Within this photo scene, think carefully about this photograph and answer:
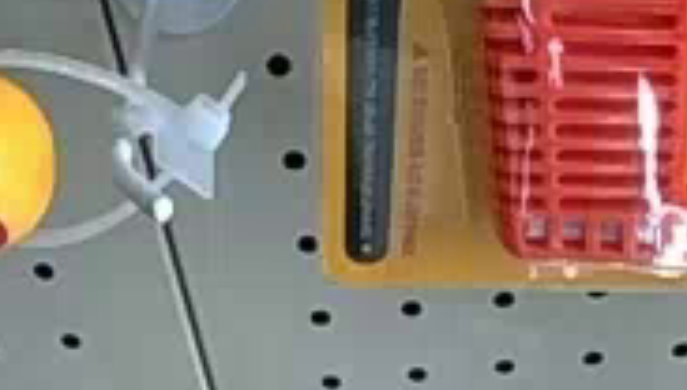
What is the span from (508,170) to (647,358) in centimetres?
16.5

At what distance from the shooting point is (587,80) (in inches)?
4.92

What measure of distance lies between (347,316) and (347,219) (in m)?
0.118

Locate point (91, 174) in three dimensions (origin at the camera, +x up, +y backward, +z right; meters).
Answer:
(0.006, -0.229, -0.072)

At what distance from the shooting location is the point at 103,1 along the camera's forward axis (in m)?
0.203

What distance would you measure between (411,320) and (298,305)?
36 millimetres

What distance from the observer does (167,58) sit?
0.211 meters

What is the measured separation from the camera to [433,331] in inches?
10.34

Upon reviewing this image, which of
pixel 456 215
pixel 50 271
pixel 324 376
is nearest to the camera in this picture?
pixel 456 215

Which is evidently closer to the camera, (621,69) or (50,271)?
(621,69)

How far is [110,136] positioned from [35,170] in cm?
9.6

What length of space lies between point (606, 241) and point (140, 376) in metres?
0.180

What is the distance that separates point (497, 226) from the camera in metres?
0.145

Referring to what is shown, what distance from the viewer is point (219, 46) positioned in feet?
0.687

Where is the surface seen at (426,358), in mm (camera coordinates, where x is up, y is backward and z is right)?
(-54, -269, 27)

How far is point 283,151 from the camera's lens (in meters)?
0.226

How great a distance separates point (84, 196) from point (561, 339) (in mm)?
156

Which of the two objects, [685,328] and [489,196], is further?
[685,328]

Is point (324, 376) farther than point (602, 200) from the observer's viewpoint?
Yes

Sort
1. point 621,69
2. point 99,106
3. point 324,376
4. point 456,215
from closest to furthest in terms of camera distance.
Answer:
point 621,69
point 456,215
point 99,106
point 324,376

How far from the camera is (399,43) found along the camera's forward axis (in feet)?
0.420

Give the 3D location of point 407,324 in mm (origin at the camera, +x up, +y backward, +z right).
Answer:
(-41, -261, 20)

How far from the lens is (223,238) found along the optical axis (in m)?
0.241
